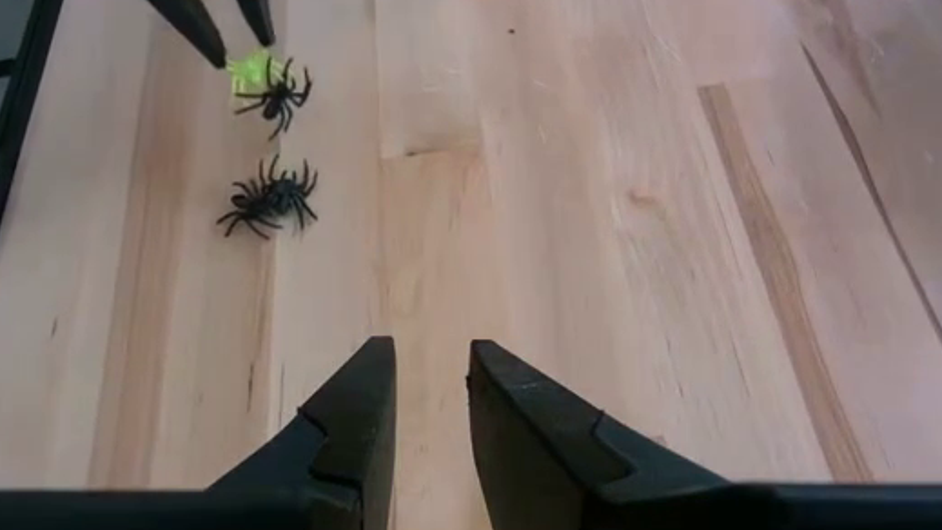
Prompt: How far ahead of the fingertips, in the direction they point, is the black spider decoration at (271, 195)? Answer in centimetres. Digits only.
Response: 15.2

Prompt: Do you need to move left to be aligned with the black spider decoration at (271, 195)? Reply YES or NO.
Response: YES

